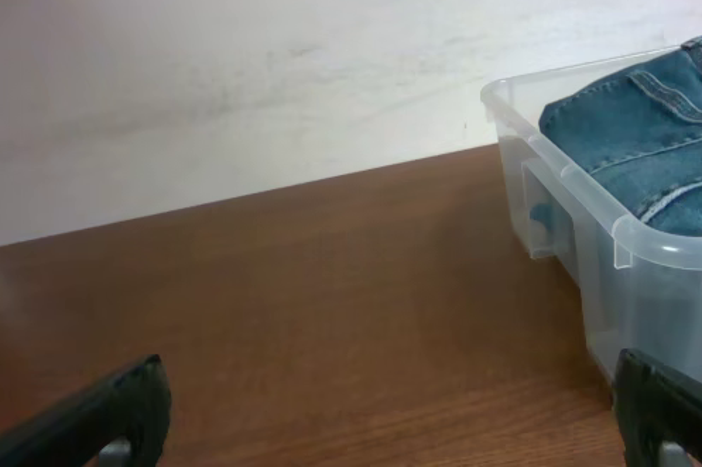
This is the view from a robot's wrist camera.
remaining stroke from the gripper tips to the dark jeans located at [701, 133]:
190 millimetres
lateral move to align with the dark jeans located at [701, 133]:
Right: 180 millimetres
